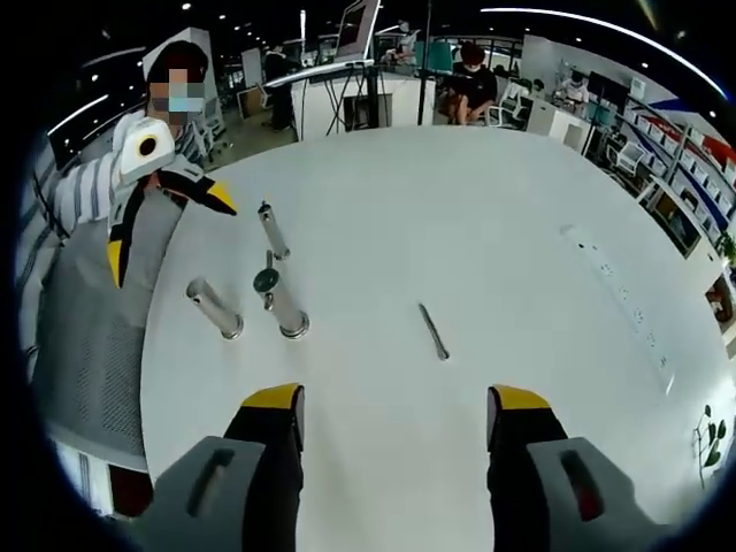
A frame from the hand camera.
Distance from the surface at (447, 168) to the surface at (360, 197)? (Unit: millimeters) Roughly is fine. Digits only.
171
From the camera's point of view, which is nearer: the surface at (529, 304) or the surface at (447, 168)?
surface at (529, 304)
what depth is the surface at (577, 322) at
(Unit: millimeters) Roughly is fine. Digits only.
192
